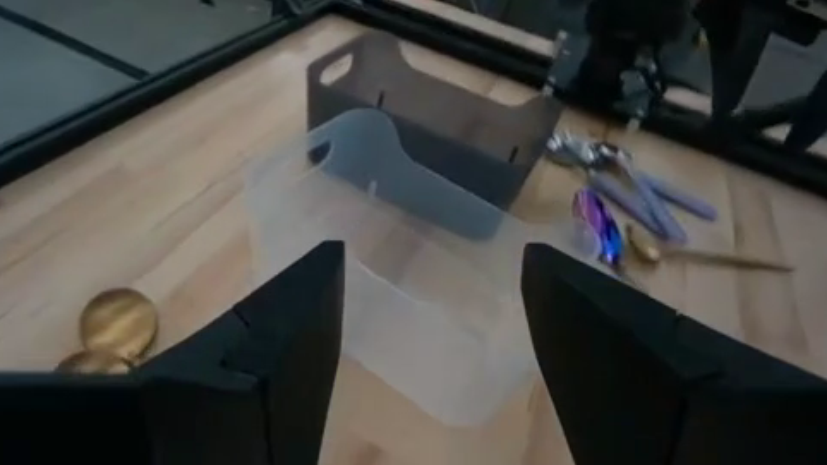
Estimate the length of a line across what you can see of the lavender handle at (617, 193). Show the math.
Real size ≈ 7.9 cm
Endpoints: (591, 173), (659, 225)
Apparent size = √((659 - 591)² + (225 - 173)²) = 86 px
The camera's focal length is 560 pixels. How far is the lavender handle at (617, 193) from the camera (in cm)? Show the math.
Depth = focal length · real size / apparent size = 560 · 7.9 / 86 = 51.4 cm
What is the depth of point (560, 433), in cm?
32.4
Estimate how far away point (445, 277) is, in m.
0.406
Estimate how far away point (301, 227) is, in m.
0.416
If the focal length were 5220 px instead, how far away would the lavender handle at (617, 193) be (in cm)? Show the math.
Depth = focal length · real size / apparent size = 5220 · 7.9 / 86 = 479.5 cm
